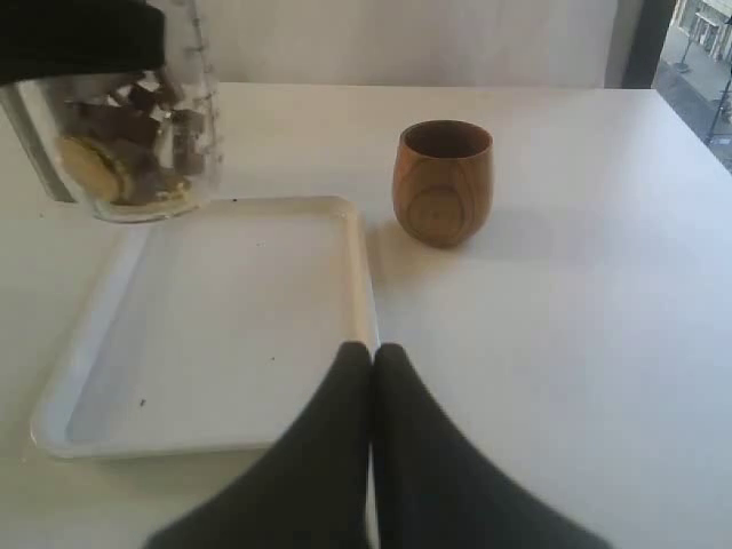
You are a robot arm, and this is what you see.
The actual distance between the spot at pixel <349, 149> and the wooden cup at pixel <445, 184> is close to 21.4 centimeters.
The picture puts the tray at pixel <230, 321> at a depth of 38.1 centimeters.
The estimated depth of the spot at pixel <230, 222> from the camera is 48.1 centimeters.
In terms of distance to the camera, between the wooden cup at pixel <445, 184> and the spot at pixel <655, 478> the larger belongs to the wooden cup at pixel <445, 184>.
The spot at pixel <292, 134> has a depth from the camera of 63.6 centimeters.
